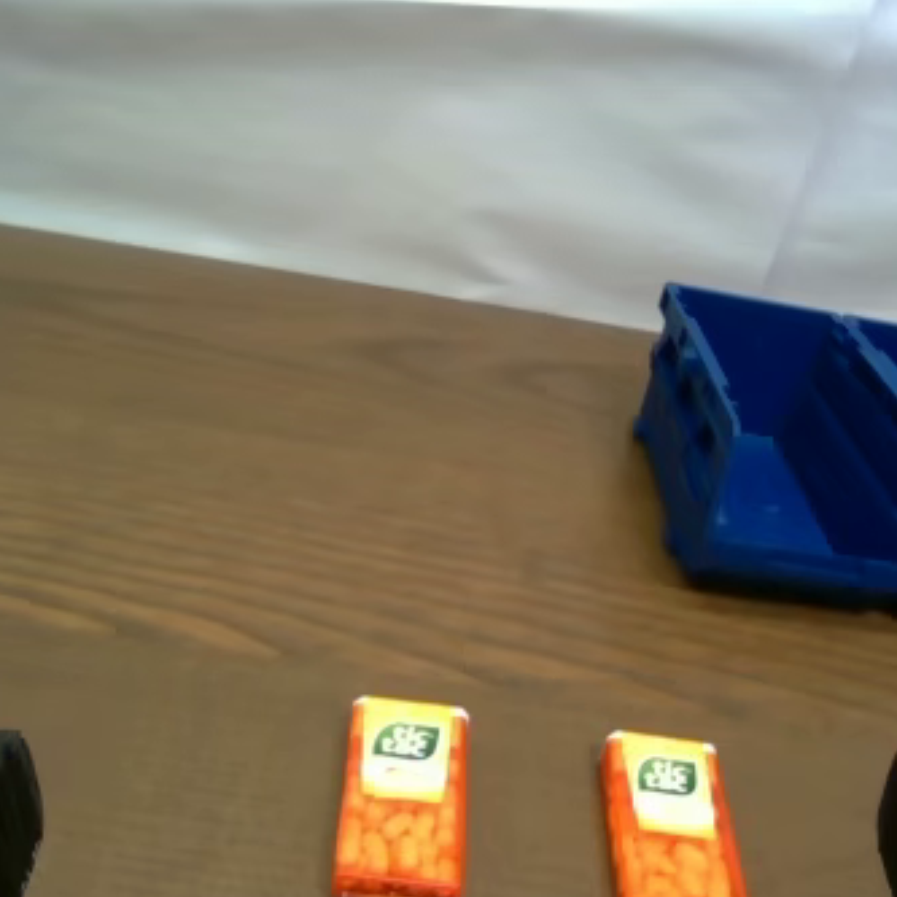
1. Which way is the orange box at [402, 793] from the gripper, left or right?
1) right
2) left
2
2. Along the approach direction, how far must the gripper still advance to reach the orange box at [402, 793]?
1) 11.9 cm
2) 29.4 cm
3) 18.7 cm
1
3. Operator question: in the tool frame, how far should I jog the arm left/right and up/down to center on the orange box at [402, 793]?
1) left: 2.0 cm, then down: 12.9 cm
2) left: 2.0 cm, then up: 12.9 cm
1
